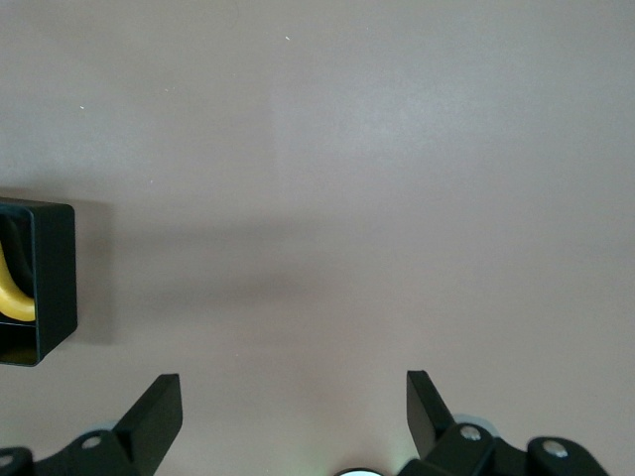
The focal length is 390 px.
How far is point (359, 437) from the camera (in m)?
0.69
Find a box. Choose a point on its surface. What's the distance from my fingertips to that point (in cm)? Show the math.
Where the fingertips would meet: pixel (294, 379), depth: about 16.4 cm
Box: pixel (55, 288), depth: about 58.0 cm
Forward = object depth - fingertip depth = 58.0 - 16.4 = 41.6 cm
Right of the fingertips: about -39.3 cm
Down from the fingertips: about 1.4 cm
Straight-line distance = sqrt(forward^2 + right^2 + down^2) = sqrt(41.6^2 + (-39.3)^2 + 1.4^2) = 57.2 cm
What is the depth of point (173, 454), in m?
0.71
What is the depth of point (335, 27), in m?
0.56
